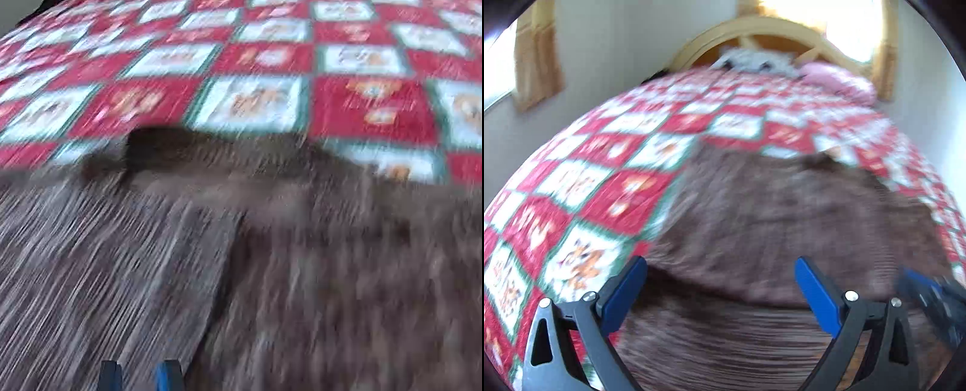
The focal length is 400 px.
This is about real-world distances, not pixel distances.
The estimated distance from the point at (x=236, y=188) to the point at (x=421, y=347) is 12.8cm.
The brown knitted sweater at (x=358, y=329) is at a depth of 13.8cm.
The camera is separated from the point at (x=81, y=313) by 15.5cm.
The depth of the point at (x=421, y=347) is 12.8cm.
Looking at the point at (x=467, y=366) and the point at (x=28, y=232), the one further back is the point at (x=28, y=232).
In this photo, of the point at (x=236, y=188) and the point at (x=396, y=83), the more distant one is the point at (x=396, y=83).
